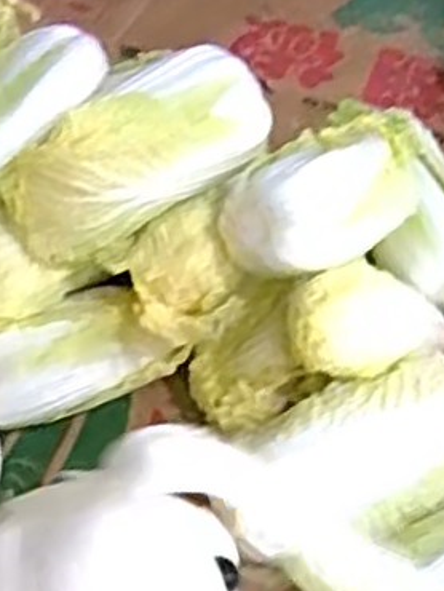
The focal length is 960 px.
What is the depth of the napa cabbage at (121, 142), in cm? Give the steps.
Edges: (19, 239), (249, 68)
Actual span ≈ 15.9 cm
Span in the image = √((249 - 19)² + (239 - 68)²) = 287 px
Depth = focal length × actual span / span in the image = 960 × 15.9 / 287 = 53.2 cm
